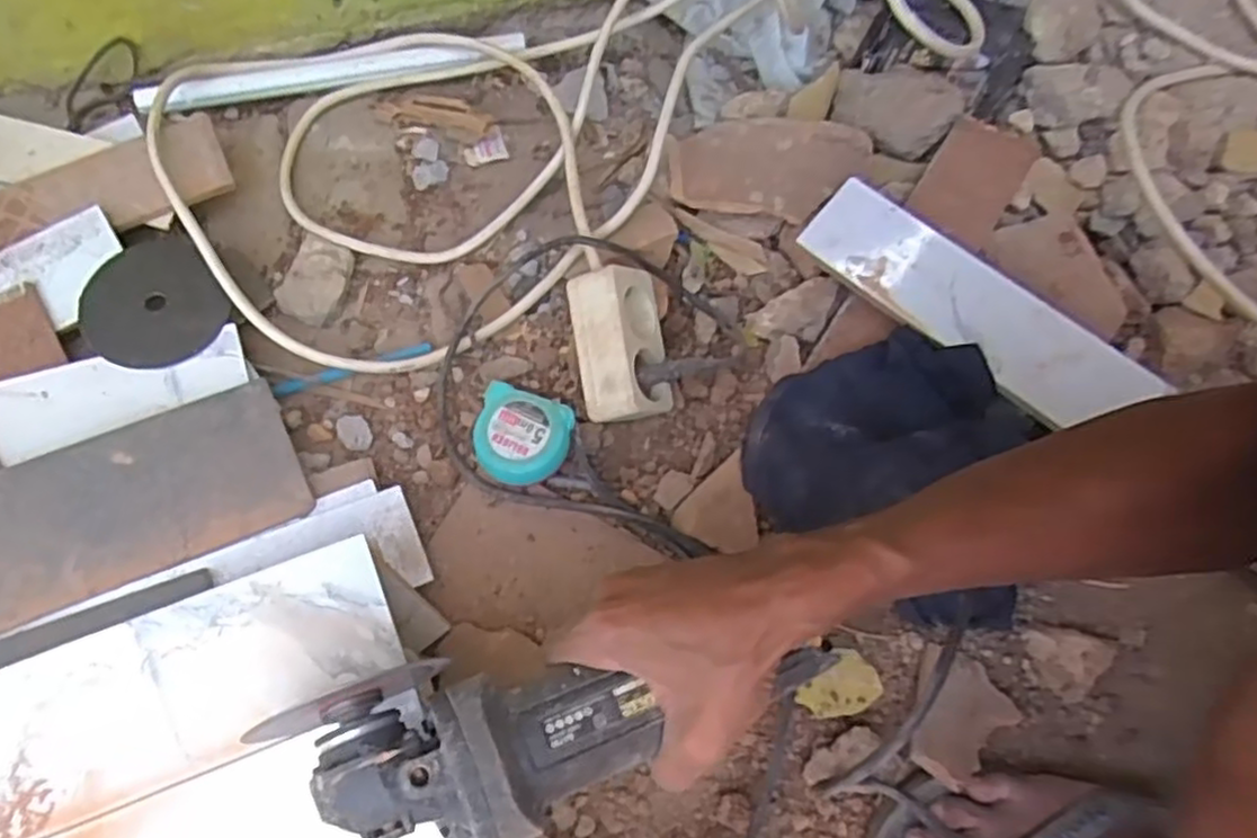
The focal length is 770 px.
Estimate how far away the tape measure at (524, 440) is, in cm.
55.0
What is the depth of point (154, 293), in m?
0.559
